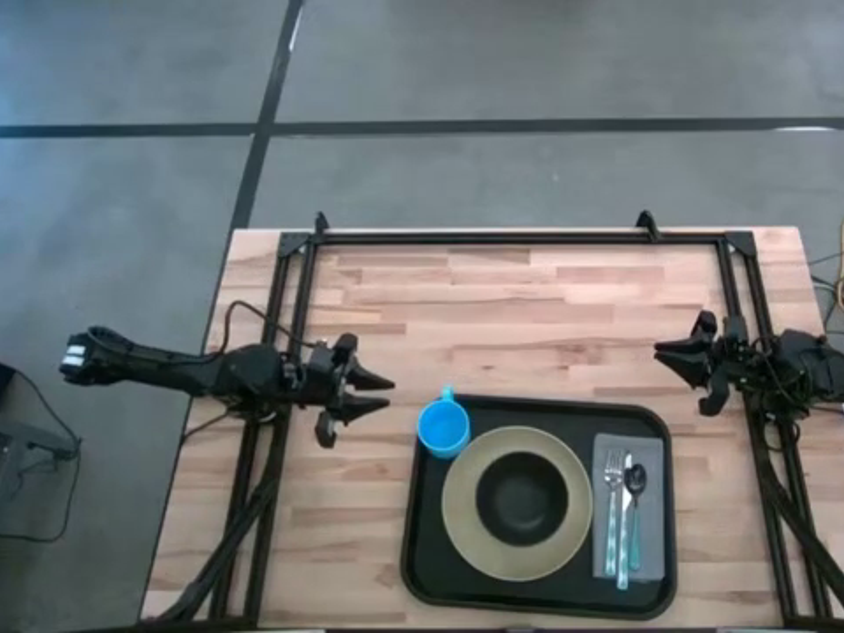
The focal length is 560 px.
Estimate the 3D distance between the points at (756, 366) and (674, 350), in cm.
12.2
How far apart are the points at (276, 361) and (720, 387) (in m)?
0.625
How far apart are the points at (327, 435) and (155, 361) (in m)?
0.291
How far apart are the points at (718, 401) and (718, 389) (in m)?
0.022
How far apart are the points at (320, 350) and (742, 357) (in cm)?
61.5
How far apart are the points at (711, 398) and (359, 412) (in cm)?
52.7
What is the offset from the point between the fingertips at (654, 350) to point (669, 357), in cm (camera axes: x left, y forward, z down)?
-1.7, -1.7, 1.0
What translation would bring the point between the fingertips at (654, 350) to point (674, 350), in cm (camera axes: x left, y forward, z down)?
-3.3, 0.7, 0.0
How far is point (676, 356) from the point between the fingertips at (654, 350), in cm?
3.4
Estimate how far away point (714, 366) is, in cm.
84.2
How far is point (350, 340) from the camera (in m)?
0.911
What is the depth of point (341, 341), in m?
0.910
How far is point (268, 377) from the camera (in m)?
0.778
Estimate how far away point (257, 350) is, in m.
0.789
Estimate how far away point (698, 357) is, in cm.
84.4
